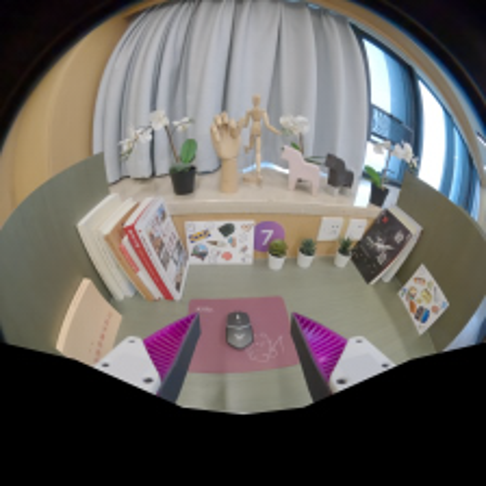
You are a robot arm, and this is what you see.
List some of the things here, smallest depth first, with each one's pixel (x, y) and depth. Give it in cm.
1. book: [111, 231]; 36.1 cm
2. white orchid plant: [159, 120]; 38.2 cm
3. book: [126, 250]; 39.0 cm
4. maroon mouse pad: [274, 348]; 39.4 cm
5. book: [103, 209]; 40.0 cm
6. black computer mouse: [237, 326]; 40.5 cm
7. book: [155, 228]; 43.1 cm
8. wooden hand model: [224, 131]; 47.9 cm
9. book: [387, 235]; 53.5 cm
10. wooden mannequin figure: [257, 116]; 53.7 cm
11. white orchid plant: [291, 126]; 55.2 cm
12. pink horse figurine: [298, 168]; 58.4 cm
13. small potted plant: [278, 248]; 59.2 cm
14. small potted plant: [309, 248]; 59.7 cm
15. purple round sign: [265, 233]; 60.8 cm
16. small potted plant: [341, 259]; 61.1 cm

